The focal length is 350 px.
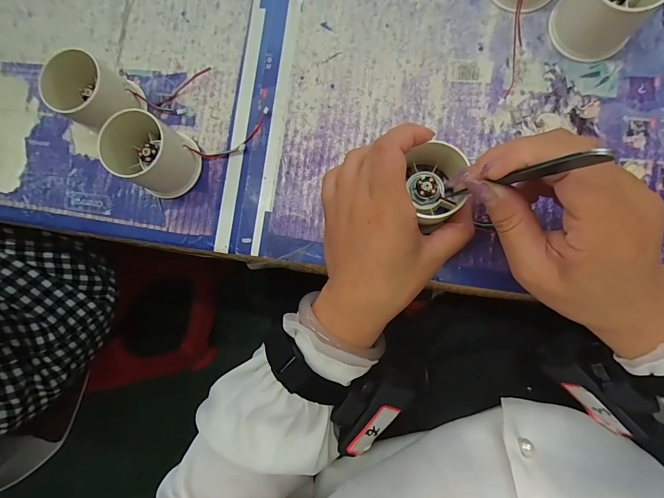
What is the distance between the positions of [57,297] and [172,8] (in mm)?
379

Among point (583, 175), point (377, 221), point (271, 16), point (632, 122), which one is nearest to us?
point (583, 175)

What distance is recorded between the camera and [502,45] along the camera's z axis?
26.8 cm

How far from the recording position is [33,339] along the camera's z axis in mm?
434

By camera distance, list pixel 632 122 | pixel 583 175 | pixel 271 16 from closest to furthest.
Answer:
pixel 583 175 < pixel 632 122 < pixel 271 16

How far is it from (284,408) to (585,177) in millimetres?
220

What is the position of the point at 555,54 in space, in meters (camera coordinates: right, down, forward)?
(0.170, -0.148, 0.263)

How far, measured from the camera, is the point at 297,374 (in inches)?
9.40

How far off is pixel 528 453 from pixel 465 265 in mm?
123

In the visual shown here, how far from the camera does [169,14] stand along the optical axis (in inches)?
11.97

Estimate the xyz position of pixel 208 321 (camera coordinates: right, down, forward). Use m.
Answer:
(-0.352, 0.206, 0.987)

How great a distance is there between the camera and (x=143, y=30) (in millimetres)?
306

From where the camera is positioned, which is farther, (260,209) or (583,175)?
(260,209)

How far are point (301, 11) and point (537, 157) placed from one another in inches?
9.52

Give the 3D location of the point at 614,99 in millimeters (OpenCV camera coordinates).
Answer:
(209, -111, 256)

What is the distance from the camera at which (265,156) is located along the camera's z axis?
0.941 ft

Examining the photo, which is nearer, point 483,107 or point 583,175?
point 583,175

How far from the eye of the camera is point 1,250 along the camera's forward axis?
1.391ft

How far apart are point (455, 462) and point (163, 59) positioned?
378 millimetres

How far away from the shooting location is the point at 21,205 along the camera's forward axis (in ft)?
1.008

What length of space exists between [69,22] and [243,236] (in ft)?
0.855

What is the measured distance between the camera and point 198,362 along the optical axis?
98.0cm

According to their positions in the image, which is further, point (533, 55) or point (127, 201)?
point (127, 201)
